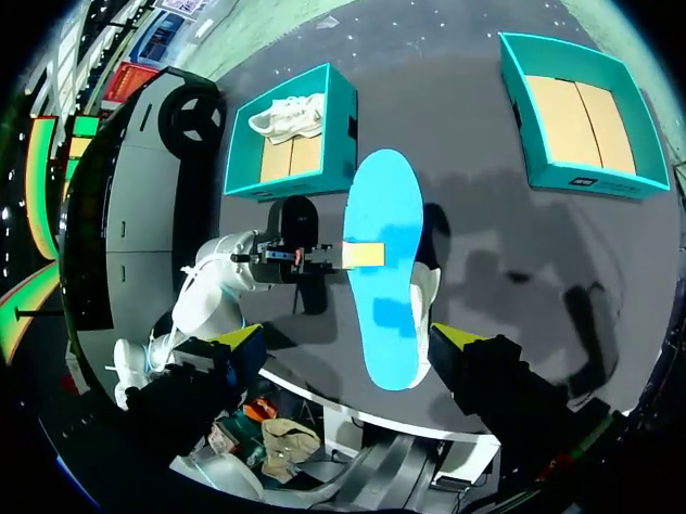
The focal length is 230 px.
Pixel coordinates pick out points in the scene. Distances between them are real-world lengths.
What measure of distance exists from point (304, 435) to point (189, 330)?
64.53 inches

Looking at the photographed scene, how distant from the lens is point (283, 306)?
0.68 meters

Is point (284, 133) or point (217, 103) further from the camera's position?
point (217, 103)

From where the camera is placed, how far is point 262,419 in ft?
6.24

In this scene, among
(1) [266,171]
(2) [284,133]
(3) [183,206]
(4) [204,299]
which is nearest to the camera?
(4) [204,299]

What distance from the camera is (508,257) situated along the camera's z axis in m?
0.37

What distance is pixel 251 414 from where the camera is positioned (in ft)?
6.28

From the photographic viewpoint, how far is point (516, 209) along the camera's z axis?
0.35 m

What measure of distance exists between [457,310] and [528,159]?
343 millimetres

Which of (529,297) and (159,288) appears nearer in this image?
(529,297)

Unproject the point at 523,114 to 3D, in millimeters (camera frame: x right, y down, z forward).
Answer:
(334, -259, 262)

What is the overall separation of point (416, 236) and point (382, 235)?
1.32 inches

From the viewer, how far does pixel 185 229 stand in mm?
2108

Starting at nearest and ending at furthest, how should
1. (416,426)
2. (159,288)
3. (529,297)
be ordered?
(529,297)
(416,426)
(159,288)

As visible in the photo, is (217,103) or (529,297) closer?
(529,297)

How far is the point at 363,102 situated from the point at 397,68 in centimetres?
14.2

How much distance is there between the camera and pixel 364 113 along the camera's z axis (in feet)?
1.67

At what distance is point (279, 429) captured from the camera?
1.40m

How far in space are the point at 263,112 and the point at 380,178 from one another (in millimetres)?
547

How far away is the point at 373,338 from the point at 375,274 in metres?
0.07

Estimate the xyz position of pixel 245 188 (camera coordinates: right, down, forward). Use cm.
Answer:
(-25.4, -17.7, 54.3)

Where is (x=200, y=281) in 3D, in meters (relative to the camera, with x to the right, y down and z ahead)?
(-0.238, 0.043, 0.331)

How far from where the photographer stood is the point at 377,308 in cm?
22.4
